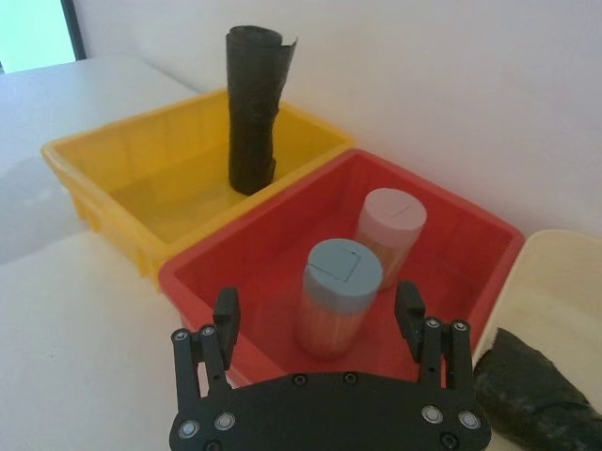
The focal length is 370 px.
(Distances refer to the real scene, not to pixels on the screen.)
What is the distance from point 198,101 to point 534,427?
1.317ft

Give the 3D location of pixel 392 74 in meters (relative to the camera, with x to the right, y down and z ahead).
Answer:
(0.088, -0.147, 0.359)

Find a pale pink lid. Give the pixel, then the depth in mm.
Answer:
(391, 221), 275 mm

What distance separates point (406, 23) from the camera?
32.7 centimetres

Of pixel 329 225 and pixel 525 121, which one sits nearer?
pixel 525 121

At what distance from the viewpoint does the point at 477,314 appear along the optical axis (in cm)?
23.5

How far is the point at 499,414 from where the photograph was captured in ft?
0.751

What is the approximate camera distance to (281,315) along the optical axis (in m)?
0.299

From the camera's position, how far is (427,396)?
107 mm

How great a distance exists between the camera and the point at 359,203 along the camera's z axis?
1.274ft

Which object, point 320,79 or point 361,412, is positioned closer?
point 361,412

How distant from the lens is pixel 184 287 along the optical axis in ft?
0.741

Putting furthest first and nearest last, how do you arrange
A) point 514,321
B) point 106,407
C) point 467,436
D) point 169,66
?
point 169,66
point 514,321
point 106,407
point 467,436

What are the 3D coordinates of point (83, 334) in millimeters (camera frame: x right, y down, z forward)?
(-161, 81, 269)

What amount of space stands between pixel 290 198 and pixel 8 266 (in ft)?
0.780

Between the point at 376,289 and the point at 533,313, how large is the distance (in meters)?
0.195

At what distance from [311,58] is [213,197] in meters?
0.187

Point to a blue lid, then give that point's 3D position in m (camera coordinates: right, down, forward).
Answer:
(344, 291), at (0.025, 0.039, 0.220)

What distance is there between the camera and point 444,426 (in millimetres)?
99
